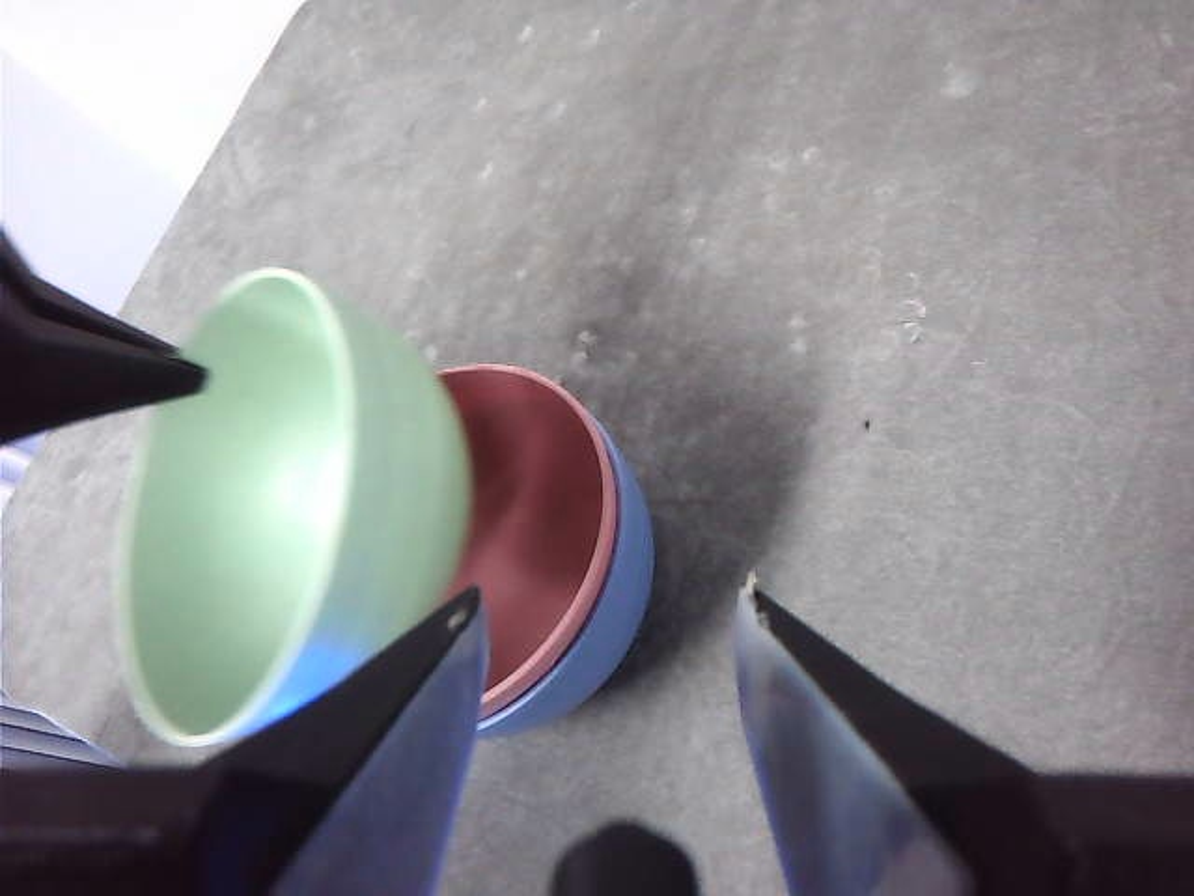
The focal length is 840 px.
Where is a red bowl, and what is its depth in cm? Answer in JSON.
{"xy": [540, 503], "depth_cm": 39.7}
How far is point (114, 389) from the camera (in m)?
0.238
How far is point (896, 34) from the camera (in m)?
0.447
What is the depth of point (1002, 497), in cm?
31.2
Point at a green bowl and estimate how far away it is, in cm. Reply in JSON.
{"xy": [282, 495], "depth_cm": 33.4}
